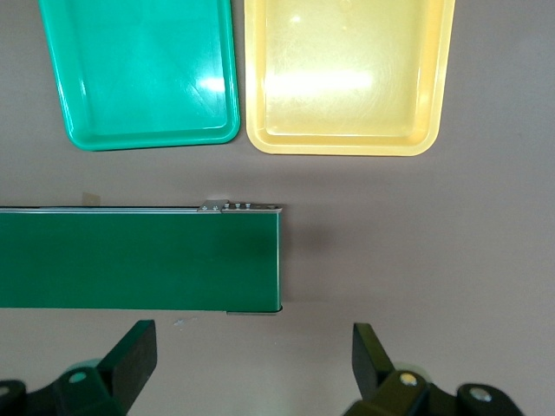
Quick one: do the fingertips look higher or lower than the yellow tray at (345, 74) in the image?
The fingertips are lower in the image.
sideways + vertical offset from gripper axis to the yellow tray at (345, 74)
Aligning the claw with the yellow tray at (345, 74) in the end effector's frame takes 4.2 inches to the right and 8.4 inches up.
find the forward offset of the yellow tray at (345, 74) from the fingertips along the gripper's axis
13.0 inches from the fingertips.
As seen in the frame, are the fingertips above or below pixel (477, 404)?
The fingertips appear above pixel (477, 404) in the frame.
